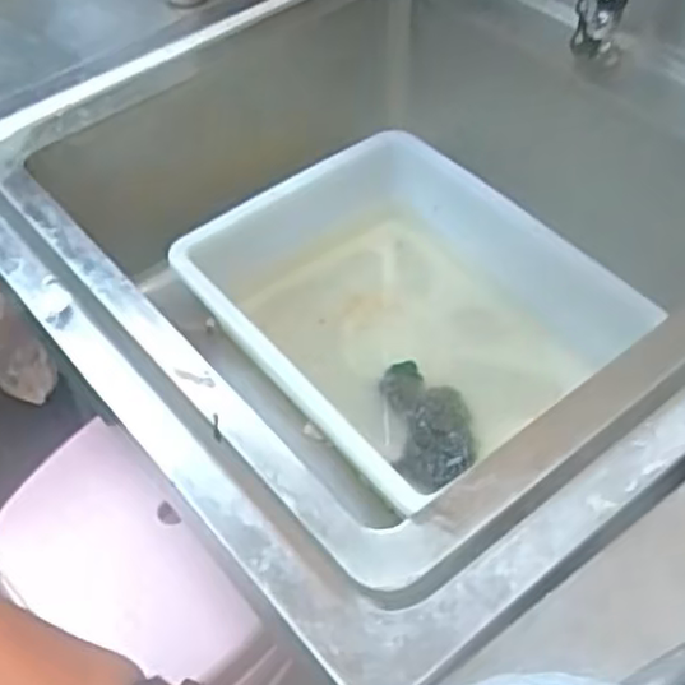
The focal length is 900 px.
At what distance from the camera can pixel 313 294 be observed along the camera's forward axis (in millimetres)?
874

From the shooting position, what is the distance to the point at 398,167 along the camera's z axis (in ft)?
2.939

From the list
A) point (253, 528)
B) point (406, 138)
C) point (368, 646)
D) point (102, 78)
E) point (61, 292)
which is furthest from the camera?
point (406, 138)

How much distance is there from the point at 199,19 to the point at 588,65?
354 millimetres

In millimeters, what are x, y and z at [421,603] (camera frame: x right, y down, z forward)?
(41, 137, 470)

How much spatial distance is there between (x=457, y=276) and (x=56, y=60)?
41.8 centimetres

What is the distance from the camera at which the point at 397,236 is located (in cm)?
90.3

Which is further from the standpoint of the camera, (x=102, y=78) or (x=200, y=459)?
(x=102, y=78)

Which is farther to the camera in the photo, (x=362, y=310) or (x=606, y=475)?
(x=362, y=310)

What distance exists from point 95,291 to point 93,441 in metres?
0.244

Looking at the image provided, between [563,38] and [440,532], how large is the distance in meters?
0.514

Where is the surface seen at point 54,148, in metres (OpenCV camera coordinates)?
(-0.237, -0.159, 0.747)

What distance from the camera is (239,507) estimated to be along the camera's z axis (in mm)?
514

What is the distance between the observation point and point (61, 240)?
672mm

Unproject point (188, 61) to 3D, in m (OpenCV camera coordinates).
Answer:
(-0.143, -0.260, 0.844)

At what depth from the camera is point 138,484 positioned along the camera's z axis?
2.753ft

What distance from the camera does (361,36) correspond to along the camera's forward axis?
89.9 centimetres

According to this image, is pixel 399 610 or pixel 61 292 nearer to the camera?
pixel 399 610

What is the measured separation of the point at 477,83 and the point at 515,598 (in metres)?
0.573

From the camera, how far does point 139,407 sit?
55.6cm

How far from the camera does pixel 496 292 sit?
2.780ft

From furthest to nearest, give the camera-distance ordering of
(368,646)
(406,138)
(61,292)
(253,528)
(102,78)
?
1. (406,138)
2. (102,78)
3. (61,292)
4. (253,528)
5. (368,646)

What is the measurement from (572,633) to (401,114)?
62.3 cm
